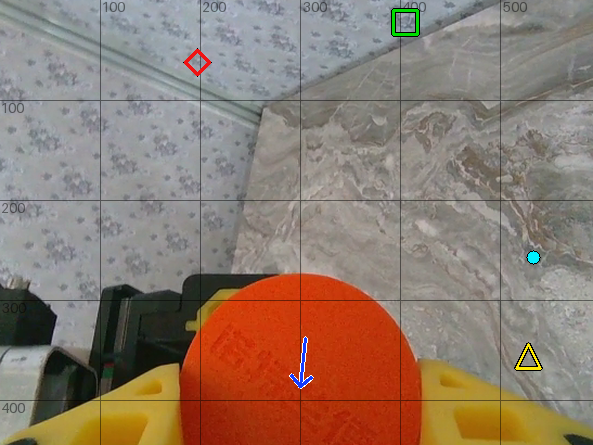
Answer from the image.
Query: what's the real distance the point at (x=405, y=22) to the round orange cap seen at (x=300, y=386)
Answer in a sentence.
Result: The direct distance between the point at (x=405, y=22) and the round orange cap seen at (x=300, y=386) works out to 0.570 m.
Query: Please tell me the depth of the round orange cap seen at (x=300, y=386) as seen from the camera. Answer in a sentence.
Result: From where the picture was taken, the round orange cap seen at (x=300, y=386) is about 0.076 m away.
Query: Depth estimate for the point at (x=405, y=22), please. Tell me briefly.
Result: The point at (x=405, y=22) sits 0.548 m from the camera.
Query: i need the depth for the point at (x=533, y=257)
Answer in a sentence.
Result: The estimated depth of the point at (x=533, y=257) from the camera is 0.374 m.
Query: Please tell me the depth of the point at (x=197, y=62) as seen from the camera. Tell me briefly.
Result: The point at (x=197, y=62) is at a depth of 0.757 m.
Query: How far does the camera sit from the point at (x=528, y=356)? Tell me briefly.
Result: The point at (x=528, y=356) is at a depth of 0.357 m.
